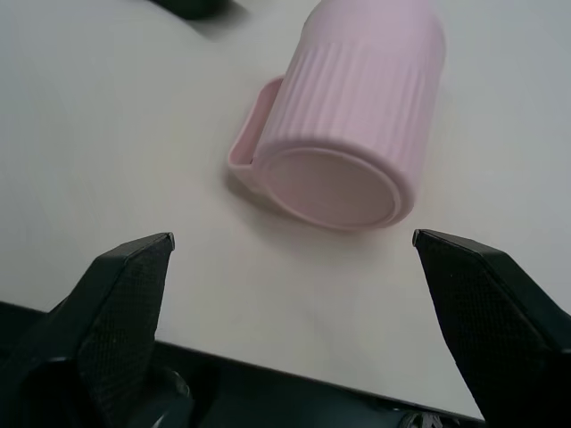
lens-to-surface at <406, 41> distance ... 16.2 cm.
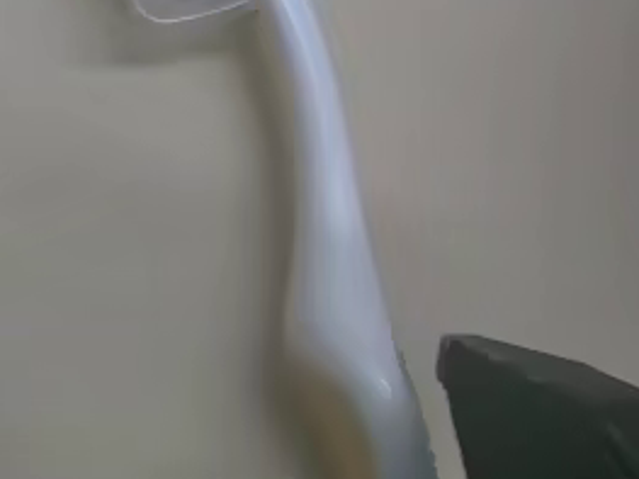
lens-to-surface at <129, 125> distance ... 11.9 cm.
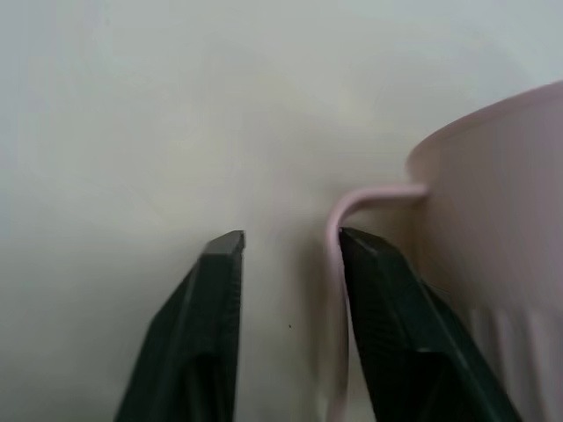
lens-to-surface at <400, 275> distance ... 7.0 cm.
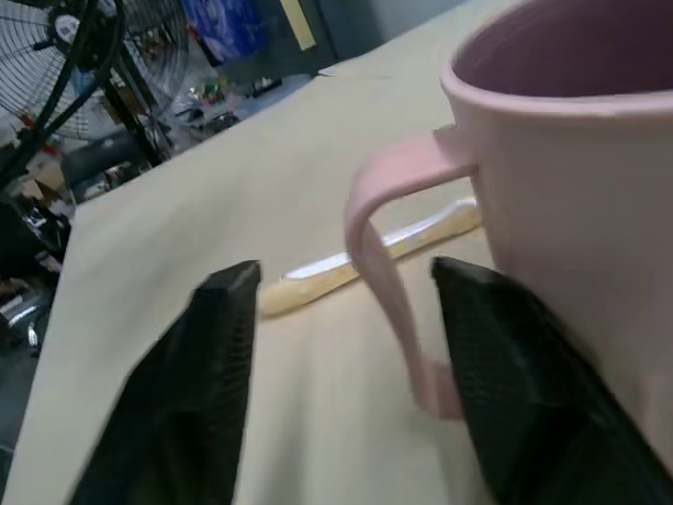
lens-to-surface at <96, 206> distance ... 57.3 cm.
